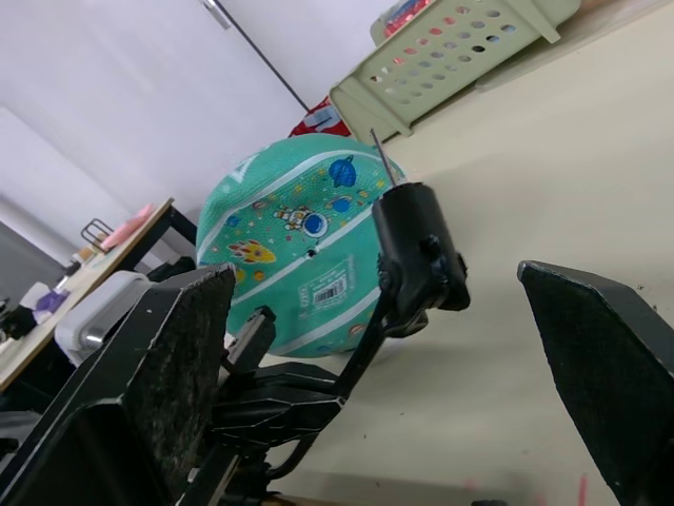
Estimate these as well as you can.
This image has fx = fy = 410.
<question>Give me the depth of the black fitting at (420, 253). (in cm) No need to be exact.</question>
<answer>I'd say 11 centimetres.</answer>
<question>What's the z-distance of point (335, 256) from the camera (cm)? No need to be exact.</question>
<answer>That's 28 centimetres.</answer>
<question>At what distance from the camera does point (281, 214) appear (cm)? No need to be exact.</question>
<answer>Maybe 28 centimetres.</answer>
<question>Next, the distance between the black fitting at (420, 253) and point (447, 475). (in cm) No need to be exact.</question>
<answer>It comes to 16 centimetres.</answer>
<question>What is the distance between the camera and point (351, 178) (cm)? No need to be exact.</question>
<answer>Depth: 26 centimetres.</answer>
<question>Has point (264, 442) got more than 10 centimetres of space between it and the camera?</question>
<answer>yes</answer>
